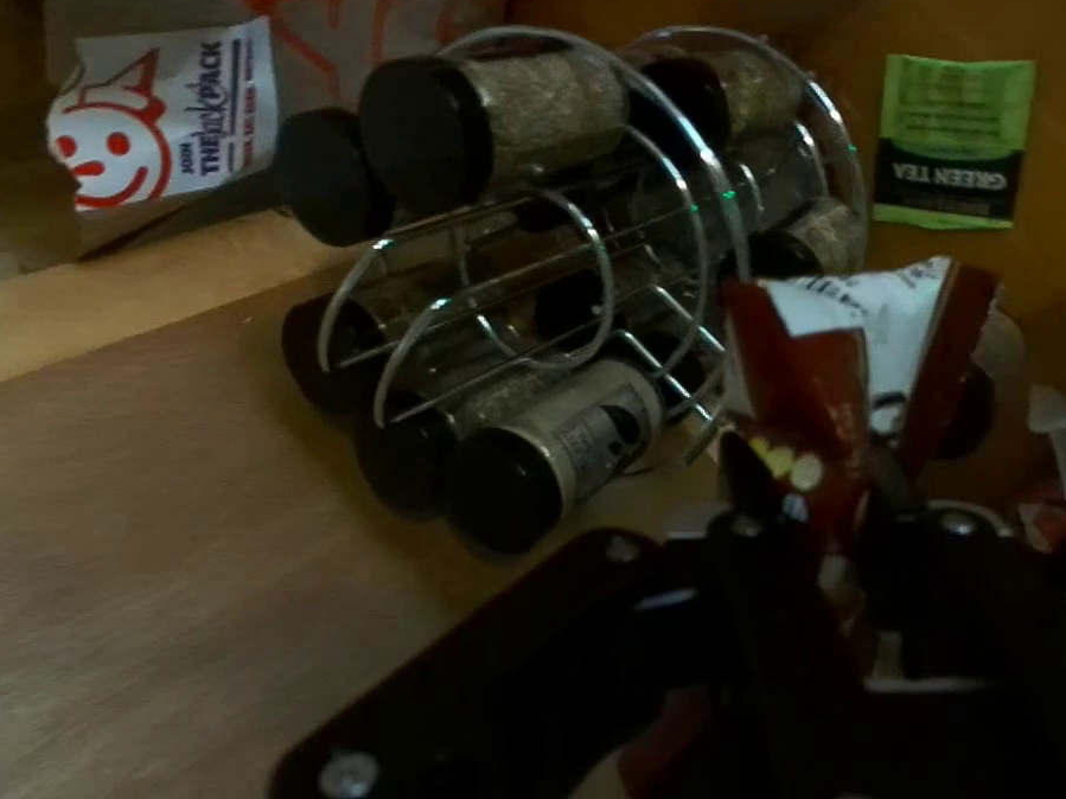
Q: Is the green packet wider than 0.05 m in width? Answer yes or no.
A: Yes
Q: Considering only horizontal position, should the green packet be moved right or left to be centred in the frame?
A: Left
